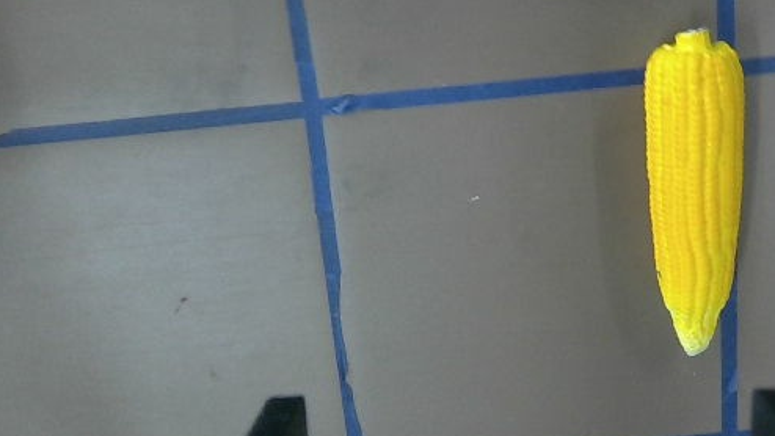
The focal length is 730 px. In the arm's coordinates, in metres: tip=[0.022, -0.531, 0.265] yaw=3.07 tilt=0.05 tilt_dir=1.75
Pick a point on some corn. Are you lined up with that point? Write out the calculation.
Corn: at (692, 74)
Spot straight below the gripper: (488, 175)
Offset right in the picture ≈ 0.103 m
Offset up in the picture ≈ 0.059 m
Picture right, in the arm's axes = (cos(yaw), sin(yaw)) = (cos(3.07), sin(3.07)) = (-0.997, 0.072)
Picture up, in the arm's axes = (-sin(yaw), cos(yaw)) = (-0.072, -0.997)
Move = offset right × picture right + offset up × picture up = 0.103 × (-0.997, 0.072) + 0.059 × (-0.072, -0.997) = (-0.107, -0.051) m
Goal = tip + move = (0.022, -0.531) + (-0.107, -0.051) = (-0.085, -0.582) m
Distance to move = √((-0.107)² + (-0.051)²) = 0.119 m
Lined up (within 0.02 m)? 0.119 ≥ 0.02, so no
